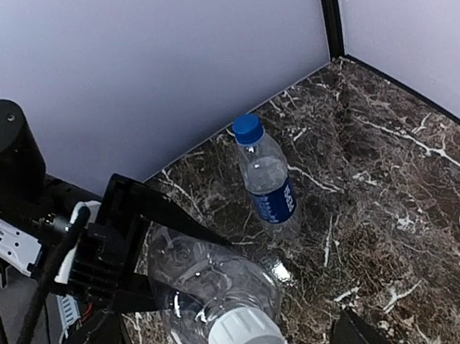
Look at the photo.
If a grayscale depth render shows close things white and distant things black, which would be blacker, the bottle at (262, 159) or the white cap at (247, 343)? The bottle
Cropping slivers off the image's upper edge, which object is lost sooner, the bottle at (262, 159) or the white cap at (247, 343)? The bottle
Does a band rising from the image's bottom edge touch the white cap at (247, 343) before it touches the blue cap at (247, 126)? Yes
